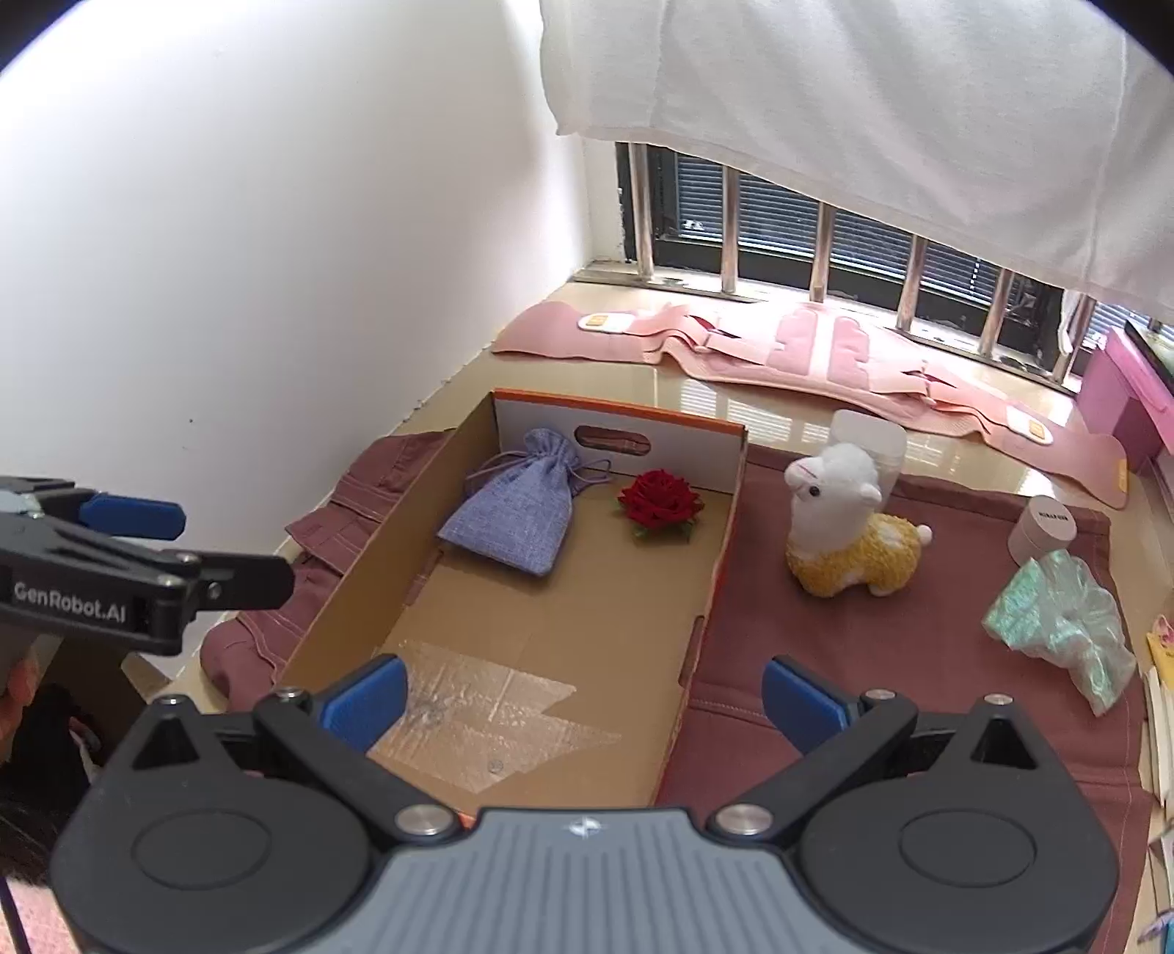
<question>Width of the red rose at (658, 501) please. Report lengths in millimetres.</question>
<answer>55mm</answer>
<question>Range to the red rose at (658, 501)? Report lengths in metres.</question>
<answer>0.421m</answer>
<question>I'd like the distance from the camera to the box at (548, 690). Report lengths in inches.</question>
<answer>13.8in</answer>
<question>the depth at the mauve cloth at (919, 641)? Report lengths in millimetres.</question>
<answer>342mm</answer>
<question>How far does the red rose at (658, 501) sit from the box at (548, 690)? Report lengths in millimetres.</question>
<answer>167mm</answer>
